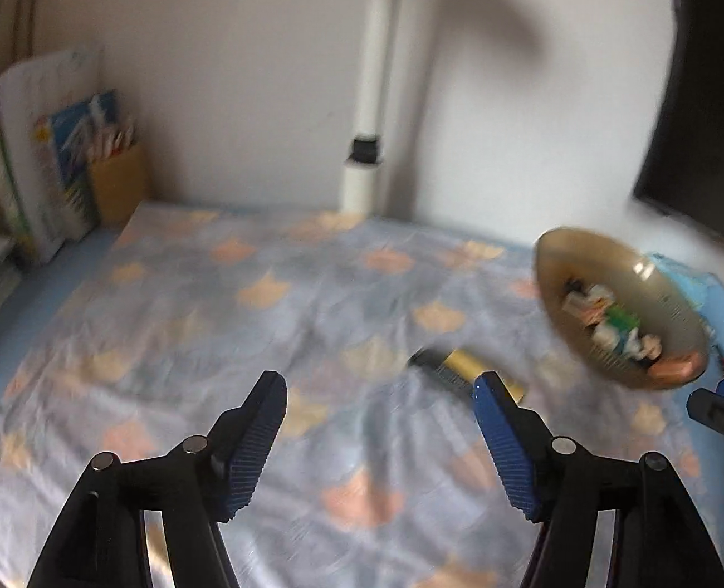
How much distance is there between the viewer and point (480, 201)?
0.440m

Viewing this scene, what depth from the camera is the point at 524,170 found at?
0.401 meters

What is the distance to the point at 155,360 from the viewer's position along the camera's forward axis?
26.6 centimetres

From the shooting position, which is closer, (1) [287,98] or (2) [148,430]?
(2) [148,430]

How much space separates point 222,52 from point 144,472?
1.546 ft

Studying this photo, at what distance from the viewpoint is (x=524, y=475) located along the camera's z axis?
0.219ft

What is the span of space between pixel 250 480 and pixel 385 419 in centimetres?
18.7

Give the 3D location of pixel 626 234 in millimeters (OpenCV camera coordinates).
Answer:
(424, -95, 424)

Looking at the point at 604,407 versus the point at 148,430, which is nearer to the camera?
the point at 148,430

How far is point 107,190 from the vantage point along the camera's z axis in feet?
1.233

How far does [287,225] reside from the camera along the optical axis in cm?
39.2

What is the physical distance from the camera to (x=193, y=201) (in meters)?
0.483

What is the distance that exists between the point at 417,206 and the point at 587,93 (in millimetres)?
291

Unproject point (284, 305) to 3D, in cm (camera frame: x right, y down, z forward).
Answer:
(-7.5, 1.1, 32.6)

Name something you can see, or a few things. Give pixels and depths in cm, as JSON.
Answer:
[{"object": "white lamp pole", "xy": [374, 82], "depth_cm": 29.4}, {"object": "white wall", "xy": [247, 55], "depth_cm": 34.2}, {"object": "patterned bedspread", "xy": [213, 338], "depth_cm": 29.5}]

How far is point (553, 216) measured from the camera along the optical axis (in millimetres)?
433

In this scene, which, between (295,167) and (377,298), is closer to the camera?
(377,298)

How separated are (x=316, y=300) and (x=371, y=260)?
84 millimetres
